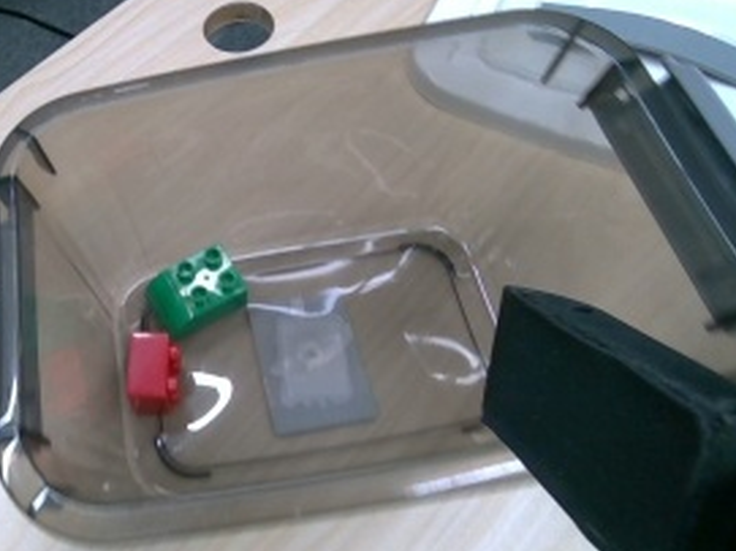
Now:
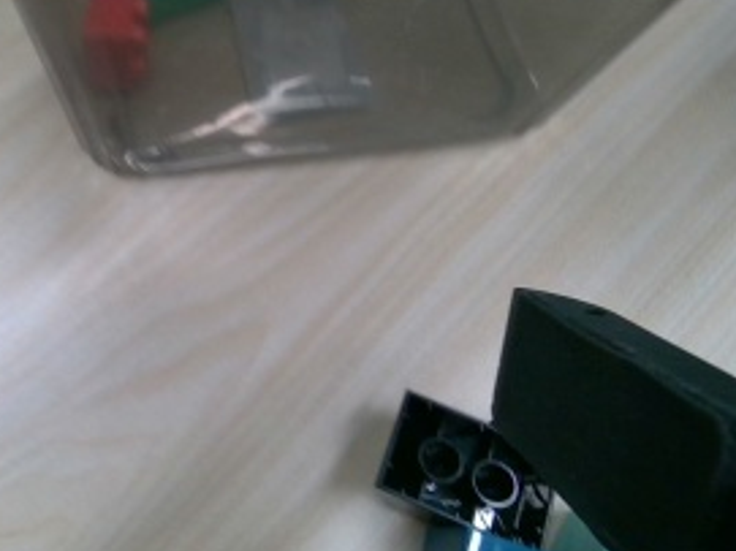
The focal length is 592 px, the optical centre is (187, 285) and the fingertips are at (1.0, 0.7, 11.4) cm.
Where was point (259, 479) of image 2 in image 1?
out of view
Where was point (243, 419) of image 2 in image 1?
out of view
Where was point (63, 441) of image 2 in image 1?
out of view
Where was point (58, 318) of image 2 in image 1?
out of view
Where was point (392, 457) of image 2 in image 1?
out of view
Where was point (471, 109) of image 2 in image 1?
[466, 412]
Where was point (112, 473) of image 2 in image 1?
out of view
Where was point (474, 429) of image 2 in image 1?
out of view
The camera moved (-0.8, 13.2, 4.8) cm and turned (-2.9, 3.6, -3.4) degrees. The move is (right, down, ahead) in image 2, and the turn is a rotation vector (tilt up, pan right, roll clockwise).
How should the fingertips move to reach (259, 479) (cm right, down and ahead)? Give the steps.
Same point in image 1: out of view, so can't triangulate
Depth: about 19.6 cm
Right of the camera = (x - centre x) * depth / focal length = (259 - 187) * 19.6 / 592 = 2.4 cm
Down from the camera = (y - centre y) * depth / focal length = (479 - 285) * 19.6 / 592 = 6.4 cm
Offset = (right, down, depth) - fingertips = (2.4, 6.4, 19.6) - (1.0, 0.7, 11.4) = (1.4, 5.7, 8.2) cm
Between the fingers? no
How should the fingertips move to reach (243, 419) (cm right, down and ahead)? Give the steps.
Same point in image 1: out of view, so can't triangulate
Depth: about 20.4 cm
Right of the camera = (x - centre x) * depth / focal length = (243 - 187) * 20.4 / 592 = 1.9 cm
Down from the camera = (y - centre y) * depth / focal length = (419 - 285) * 20.4 / 592 = 4.6 cm
Offset = (right, down, depth) - fingertips = (1.9, 4.6, 20.4) - (1.0, 0.7, 11.4) = (0.9, 3.9, 9.0) cm
Between the fingers? no
